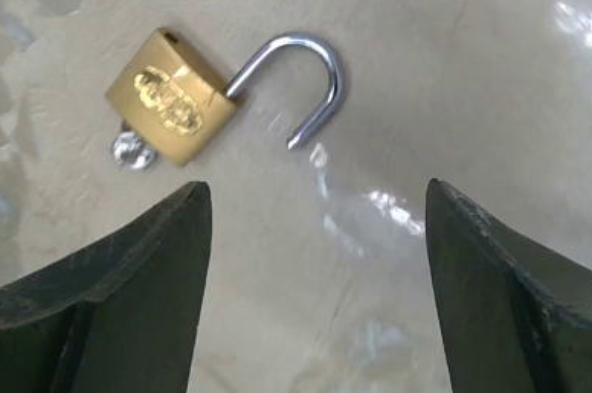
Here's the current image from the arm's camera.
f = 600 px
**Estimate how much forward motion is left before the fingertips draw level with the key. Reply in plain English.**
The key: 4.8 centimeters.

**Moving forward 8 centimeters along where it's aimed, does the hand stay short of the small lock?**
No

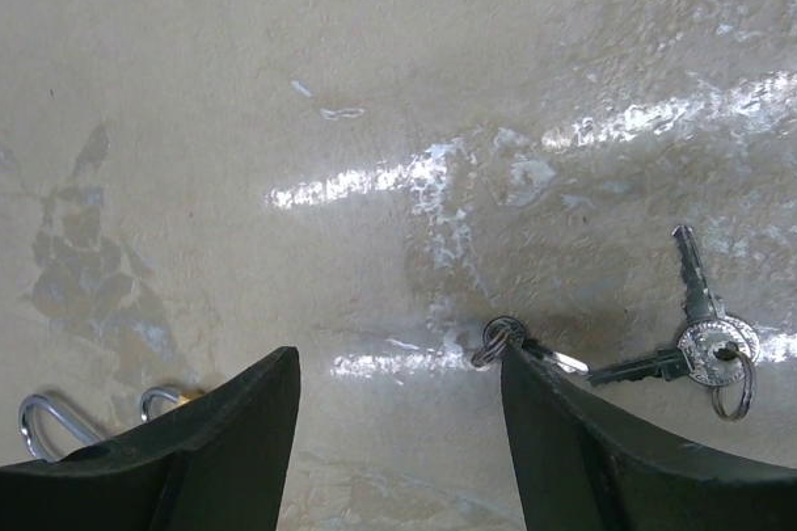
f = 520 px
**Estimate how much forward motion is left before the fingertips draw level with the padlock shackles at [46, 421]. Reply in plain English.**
The padlock shackles at [46, 421]: 5.2 centimeters.

